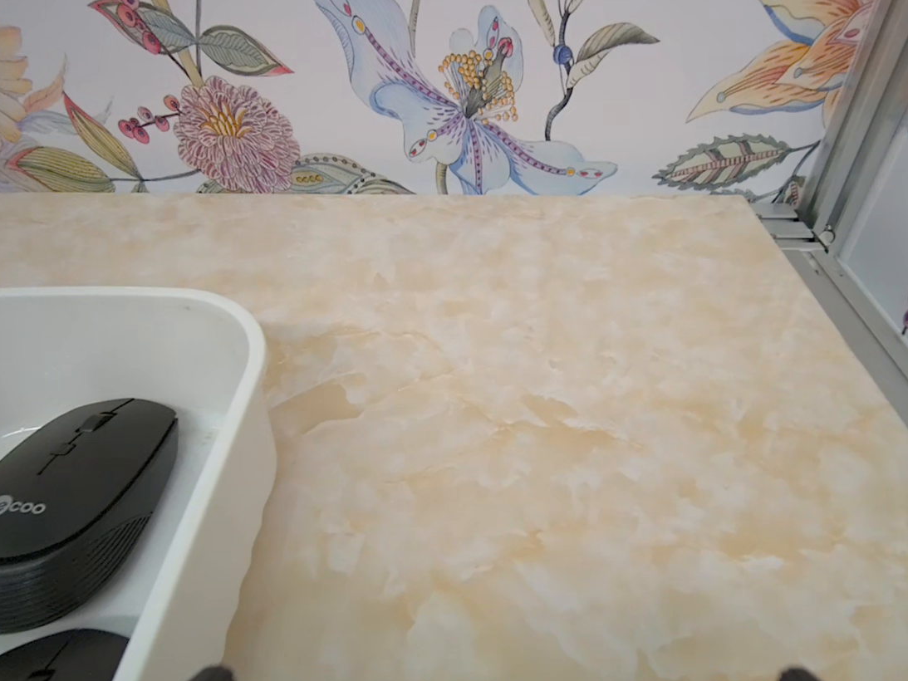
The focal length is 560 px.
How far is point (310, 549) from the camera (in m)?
0.222
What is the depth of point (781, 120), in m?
0.433
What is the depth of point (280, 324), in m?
0.319
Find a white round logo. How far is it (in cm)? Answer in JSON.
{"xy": [0, 502], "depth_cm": 19.4}
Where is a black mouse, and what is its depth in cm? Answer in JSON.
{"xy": [33, 541], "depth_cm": 18.7}
